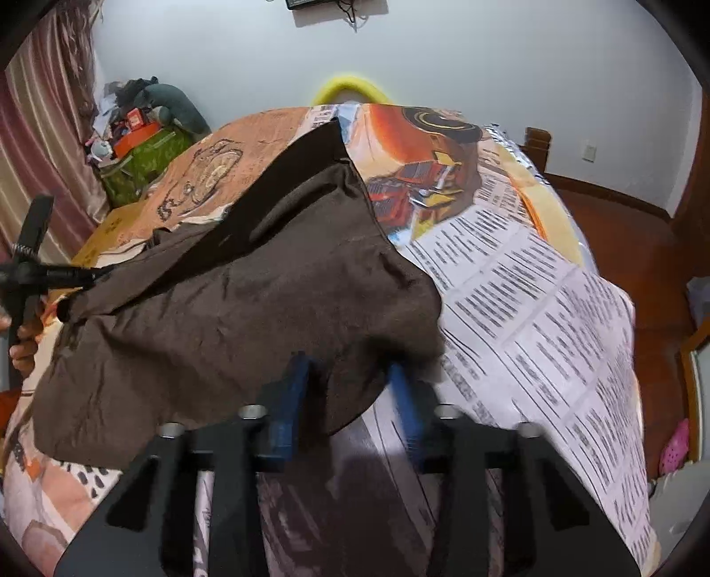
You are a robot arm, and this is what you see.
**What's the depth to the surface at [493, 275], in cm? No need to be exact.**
14 cm

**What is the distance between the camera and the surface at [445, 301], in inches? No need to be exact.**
6 in

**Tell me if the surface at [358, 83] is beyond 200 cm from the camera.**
no

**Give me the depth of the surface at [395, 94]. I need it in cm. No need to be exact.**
98 cm

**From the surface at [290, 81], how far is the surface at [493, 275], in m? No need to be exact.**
1.39 m

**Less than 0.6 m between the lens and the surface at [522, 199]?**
yes

